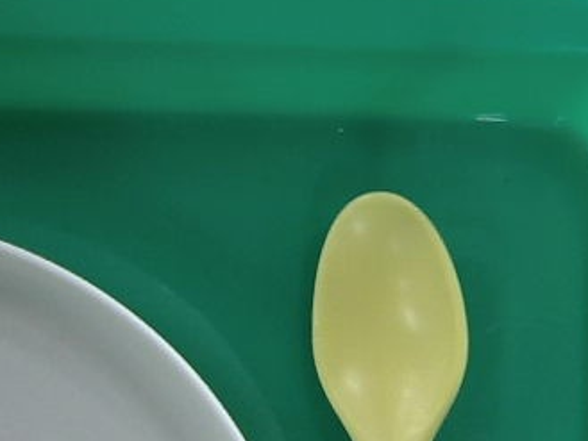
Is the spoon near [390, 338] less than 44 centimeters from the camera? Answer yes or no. yes
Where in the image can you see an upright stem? not found
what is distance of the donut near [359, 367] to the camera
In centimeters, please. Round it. no donut in this image
